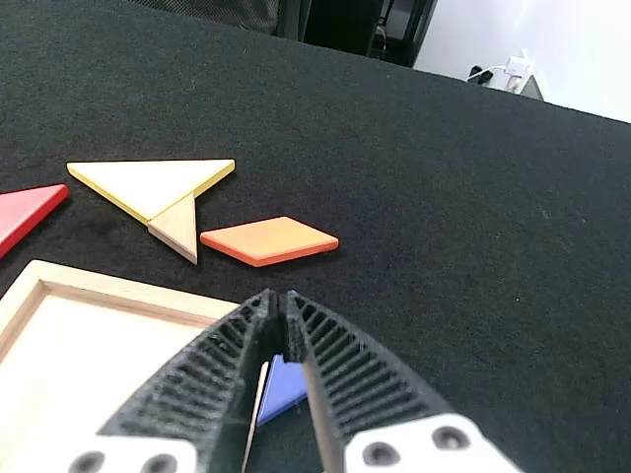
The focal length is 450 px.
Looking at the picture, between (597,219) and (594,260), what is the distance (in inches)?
1.57

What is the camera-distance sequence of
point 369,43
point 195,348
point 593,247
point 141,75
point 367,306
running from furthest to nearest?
point 369,43
point 141,75
point 593,247
point 367,306
point 195,348

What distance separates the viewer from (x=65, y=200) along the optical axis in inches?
9.89

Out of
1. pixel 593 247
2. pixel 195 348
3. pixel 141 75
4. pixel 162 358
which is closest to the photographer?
pixel 195 348

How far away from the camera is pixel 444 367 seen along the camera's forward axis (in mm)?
214

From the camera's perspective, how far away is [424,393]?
90 mm

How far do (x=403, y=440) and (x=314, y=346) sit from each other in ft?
0.117

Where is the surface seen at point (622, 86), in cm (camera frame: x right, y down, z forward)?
(51.6, -23.8, 73.8)

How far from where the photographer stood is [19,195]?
0.801ft

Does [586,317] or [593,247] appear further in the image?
[593,247]

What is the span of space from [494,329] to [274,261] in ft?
0.390

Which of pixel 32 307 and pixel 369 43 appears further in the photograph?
pixel 369 43

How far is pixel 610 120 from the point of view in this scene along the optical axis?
1.257 ft

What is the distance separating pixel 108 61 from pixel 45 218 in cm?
16.1

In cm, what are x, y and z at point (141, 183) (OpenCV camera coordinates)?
(-9.8, -2.7, 26.2)

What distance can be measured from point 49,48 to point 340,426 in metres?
0.379

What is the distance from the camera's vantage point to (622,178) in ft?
1.078

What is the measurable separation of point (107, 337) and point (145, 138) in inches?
5.60

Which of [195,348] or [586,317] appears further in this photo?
[586,317]

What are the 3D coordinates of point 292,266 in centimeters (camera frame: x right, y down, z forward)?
(-0.9, 2.0, 24.0)

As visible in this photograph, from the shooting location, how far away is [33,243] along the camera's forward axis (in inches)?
9.06

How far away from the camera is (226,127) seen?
0.310 m

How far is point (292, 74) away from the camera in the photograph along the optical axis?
0.365 m
